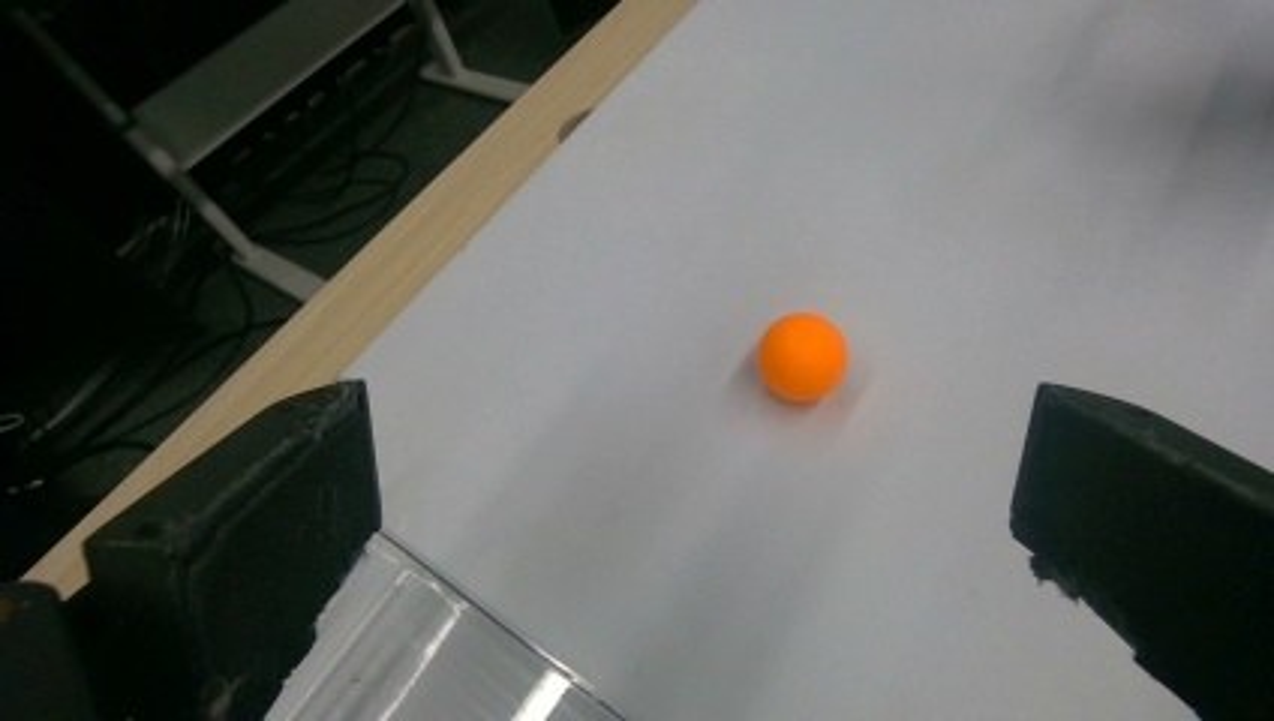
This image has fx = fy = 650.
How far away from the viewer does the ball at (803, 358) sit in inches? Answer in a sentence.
It's roughly 11.2in from the lens.
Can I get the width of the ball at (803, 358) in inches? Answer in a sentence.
It measures about 1.6in.
